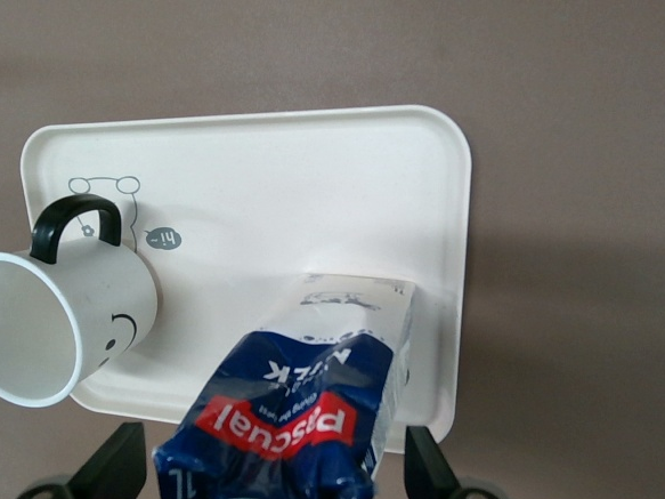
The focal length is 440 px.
Question: If the picture were mirrored top-to-bottom, would the black handle then sit nearer the top edge than the white cup?
Answer: no

Question: If the image is revealed gradually from the bottom up, which of the white cup or the black handle appears last?
Answer: the black handle

Question: Should someone behind the camera, looking the same way, grab the black handle with their left or right hand if they want to reach across their body?
Answer: right

